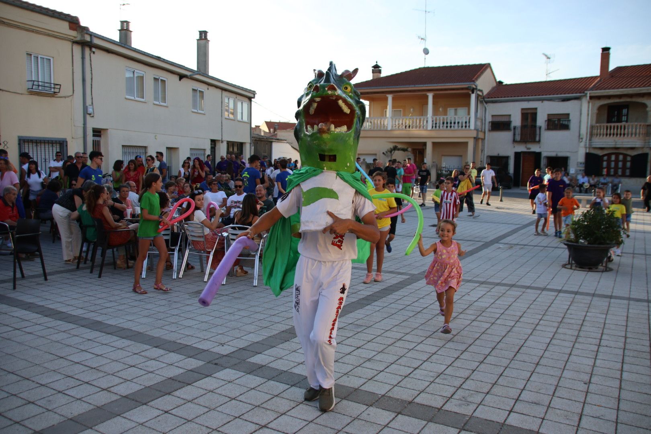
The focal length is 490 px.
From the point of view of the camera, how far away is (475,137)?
31750 millimetres

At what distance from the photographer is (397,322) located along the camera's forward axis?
6055 mm

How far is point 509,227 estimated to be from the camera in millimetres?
14961

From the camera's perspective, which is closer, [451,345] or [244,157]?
[451,345]

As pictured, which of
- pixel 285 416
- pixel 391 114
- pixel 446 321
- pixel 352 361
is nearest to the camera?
pixel 285 416

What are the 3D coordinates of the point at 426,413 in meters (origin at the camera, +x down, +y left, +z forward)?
(1.55, -0.79, 3.85)

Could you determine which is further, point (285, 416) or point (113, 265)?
point (113, 265)

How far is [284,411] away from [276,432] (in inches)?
12.4

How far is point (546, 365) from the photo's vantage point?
477 cm

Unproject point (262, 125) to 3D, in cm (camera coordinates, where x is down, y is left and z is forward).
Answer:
(-1273, 879, 6838)

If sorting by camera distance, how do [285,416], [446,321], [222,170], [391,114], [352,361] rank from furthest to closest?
[391,114] > [222,170] > [446,321] > [352,361] > [285,416]

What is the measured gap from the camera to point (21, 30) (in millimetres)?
14711

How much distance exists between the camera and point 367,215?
13.4 ft

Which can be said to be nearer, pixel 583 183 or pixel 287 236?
pixel 287 236

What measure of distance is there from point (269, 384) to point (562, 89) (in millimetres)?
35374

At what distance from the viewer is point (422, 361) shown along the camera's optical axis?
488cm

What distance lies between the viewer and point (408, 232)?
13.9 m

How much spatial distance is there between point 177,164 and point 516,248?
1600cm

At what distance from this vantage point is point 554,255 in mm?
10773

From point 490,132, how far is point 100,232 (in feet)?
105

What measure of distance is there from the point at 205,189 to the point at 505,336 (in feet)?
32.1

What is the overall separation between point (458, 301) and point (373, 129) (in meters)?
28.2

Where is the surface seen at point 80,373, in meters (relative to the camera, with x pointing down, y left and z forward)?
(1.43, 2.24, 4.46)
